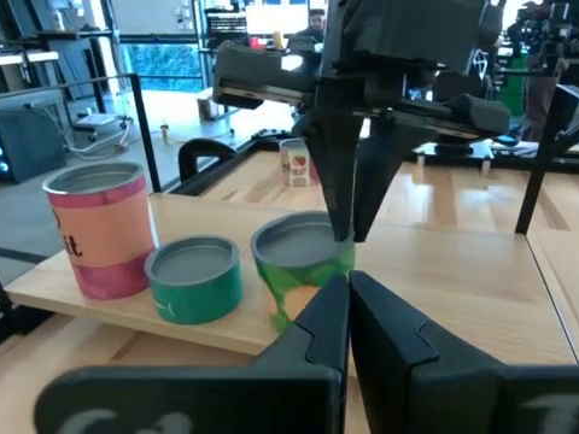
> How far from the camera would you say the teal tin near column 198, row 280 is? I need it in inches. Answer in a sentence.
Measured from the camera, the teal tin near column 198, row 280 is 10.0 in away.
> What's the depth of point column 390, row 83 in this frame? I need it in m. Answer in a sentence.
Point column 390, row 83 is at a depth of 0.204 m.
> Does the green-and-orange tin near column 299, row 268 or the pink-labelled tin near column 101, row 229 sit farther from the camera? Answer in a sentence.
Between the pink-labelled tin near column 101, row 229 and the green-and-orange tin near column 299, row 268, the one that lies farther from the camera is the pink-labelled tin.
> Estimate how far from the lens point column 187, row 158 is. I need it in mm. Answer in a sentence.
Seen from the camera, point column 187, row 158 lies at a depth of 680 mm.
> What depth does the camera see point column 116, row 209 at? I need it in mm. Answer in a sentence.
Point column 116, row 209 has a depth from the camera of 269 mm.
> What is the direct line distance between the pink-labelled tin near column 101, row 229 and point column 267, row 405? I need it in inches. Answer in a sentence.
The real-world distance between the pink-labelled tin near column 101, row 229 and point column 267, row 405 is approximately 10.4 in.
